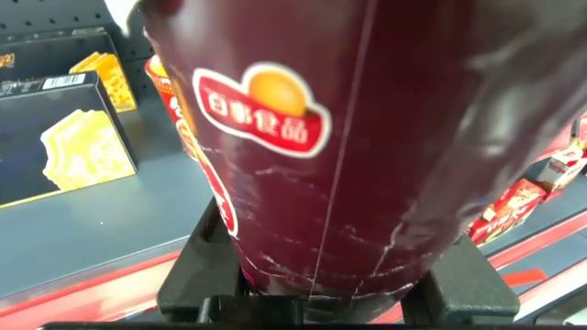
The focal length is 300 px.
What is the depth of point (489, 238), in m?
0.616
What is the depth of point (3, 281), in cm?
22.9
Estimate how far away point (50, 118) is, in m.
0.249
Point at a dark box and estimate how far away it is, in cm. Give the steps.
Location: (63, 146)
Endpoints: (40, 79), (68, 190)
Size in pixels = sqrt((68 - 40)**2 + (190 - 79)**2) = 114 px
Physical size ~ 10.7 cm
Depth = focal length * physical size / size in pixels = 300 * 10.7 / 114 = 28.2 cm
